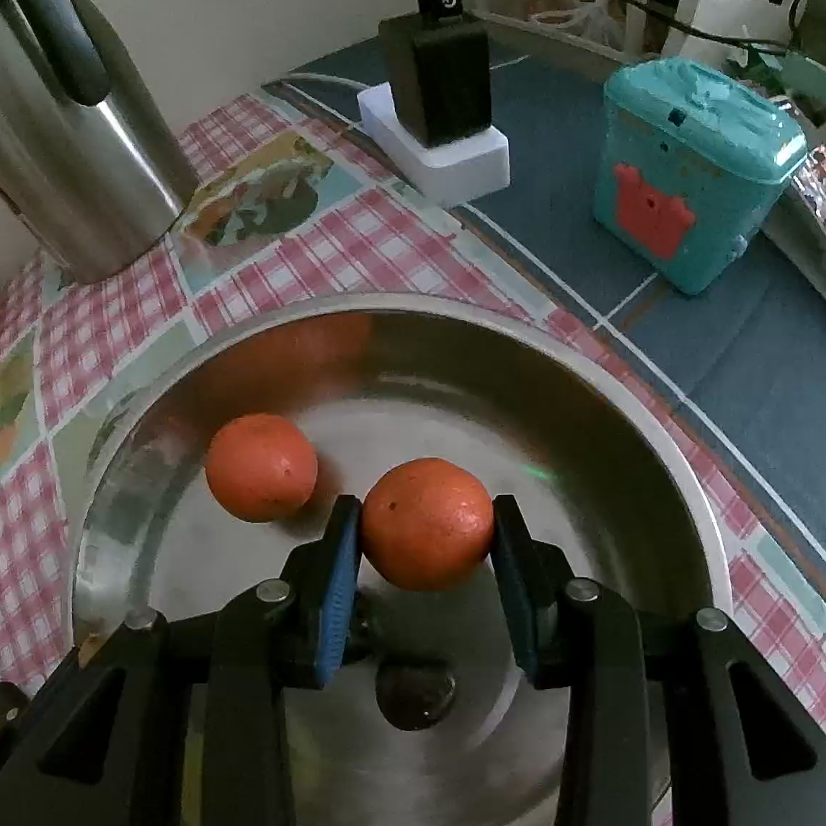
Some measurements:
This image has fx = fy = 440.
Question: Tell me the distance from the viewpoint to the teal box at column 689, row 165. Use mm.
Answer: Looks like 124 millimetres.

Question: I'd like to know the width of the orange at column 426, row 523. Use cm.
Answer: 3.3 centimetres or so.

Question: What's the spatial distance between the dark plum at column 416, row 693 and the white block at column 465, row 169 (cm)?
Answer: Somewhere around 22.1 centimetres.

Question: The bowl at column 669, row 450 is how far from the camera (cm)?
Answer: 11.5 centimetres, roughly.

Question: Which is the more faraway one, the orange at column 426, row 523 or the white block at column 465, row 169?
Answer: The white block is further.

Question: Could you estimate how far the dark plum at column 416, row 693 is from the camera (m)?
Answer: The depth is 0.109 metres.

